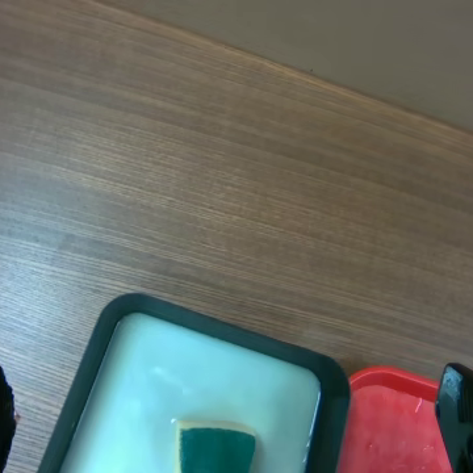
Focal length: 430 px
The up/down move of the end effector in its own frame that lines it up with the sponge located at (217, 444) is 7.1in down.
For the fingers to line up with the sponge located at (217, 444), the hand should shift 0.2in left.
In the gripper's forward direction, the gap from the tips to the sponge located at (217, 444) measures 5.0in.
